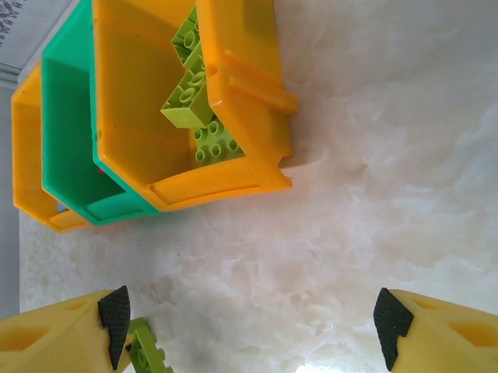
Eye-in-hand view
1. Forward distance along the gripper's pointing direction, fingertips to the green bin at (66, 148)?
0.22 metres
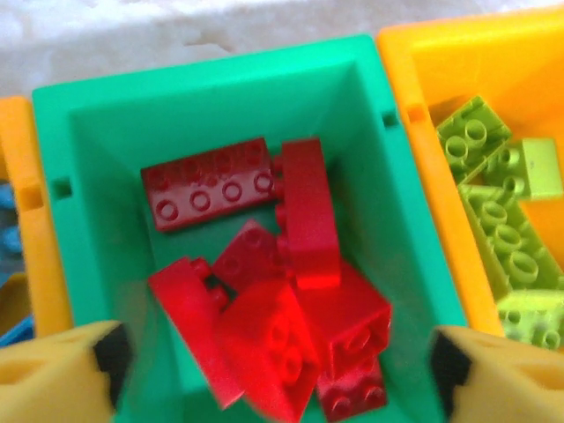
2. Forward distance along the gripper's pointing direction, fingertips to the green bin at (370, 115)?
0.06 metres
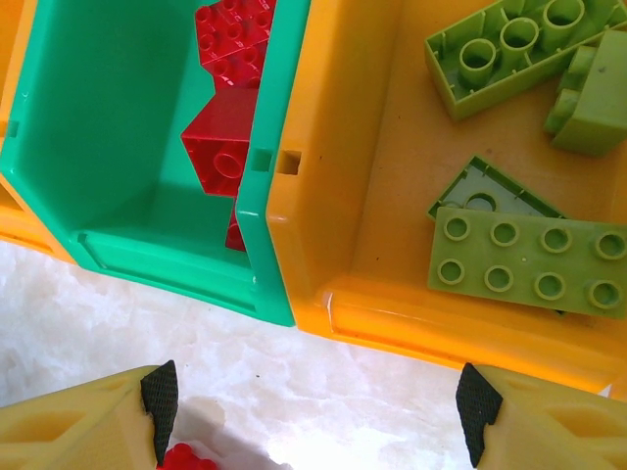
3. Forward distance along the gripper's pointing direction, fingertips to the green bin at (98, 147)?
0.11 metres
